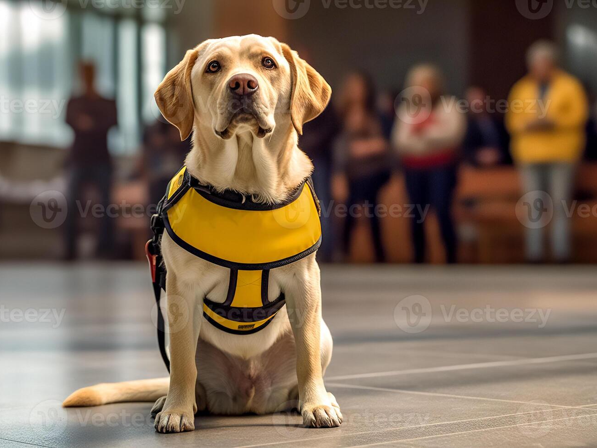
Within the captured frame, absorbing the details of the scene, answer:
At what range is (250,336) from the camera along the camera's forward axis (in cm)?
275

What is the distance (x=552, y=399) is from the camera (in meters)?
2.89

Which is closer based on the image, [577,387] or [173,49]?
[577,387]

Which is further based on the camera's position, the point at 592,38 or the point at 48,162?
the point at 48,162

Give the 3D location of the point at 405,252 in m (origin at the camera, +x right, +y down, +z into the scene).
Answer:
(1.79, 0.47, 15.05)

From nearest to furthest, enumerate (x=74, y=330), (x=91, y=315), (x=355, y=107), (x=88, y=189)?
(x=74, y=330), (x=91, y=315), (x=355, y=107), (x=88, y=189)

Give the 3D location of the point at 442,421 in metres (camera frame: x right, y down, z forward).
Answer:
(0.40, 0.55, 2.53)

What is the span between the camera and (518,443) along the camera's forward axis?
2.21 metres

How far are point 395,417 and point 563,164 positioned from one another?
11.2 m

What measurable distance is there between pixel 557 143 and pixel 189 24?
8.60 m

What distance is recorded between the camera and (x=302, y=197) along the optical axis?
2737mm

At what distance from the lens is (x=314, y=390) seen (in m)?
2.61

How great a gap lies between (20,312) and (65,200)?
12.0 meters

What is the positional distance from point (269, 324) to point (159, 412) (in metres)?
0.42

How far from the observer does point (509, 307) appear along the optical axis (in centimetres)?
663

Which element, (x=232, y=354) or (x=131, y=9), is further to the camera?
(x=131, y=9)

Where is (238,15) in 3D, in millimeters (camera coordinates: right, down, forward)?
(-1117, -3890, 16642)

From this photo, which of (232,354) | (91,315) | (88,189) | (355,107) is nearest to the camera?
(232,354)

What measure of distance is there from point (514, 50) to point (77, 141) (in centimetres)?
774

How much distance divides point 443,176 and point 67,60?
985 cm

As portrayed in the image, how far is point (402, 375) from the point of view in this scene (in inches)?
139

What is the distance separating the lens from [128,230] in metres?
17.1

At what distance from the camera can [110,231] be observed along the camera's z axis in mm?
16894
